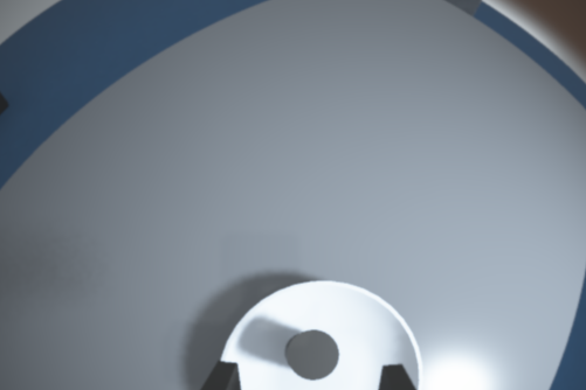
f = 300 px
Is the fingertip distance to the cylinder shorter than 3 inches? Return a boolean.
false
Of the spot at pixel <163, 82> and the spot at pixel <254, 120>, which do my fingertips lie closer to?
the spot at pixel <254, 120>
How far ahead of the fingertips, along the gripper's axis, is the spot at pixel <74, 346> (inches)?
approx. 4.2 inches
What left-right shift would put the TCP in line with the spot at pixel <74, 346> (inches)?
9.3 inches left
